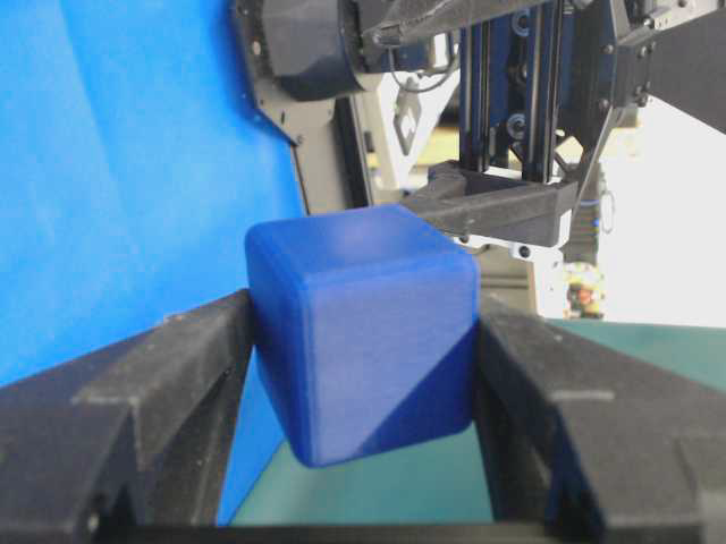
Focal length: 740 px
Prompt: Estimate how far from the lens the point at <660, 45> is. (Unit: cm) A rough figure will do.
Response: Maybe 28 cm.

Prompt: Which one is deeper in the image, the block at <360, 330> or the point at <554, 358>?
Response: The block at <360, 330> is the more distant one.

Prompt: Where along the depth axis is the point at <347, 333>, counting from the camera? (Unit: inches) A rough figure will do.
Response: The depth is 5 in.

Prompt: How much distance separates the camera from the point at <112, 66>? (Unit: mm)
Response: About 481 mm.

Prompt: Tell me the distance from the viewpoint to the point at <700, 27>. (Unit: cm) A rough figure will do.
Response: Around 28 cm.

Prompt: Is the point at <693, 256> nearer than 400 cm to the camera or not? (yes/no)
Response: yes

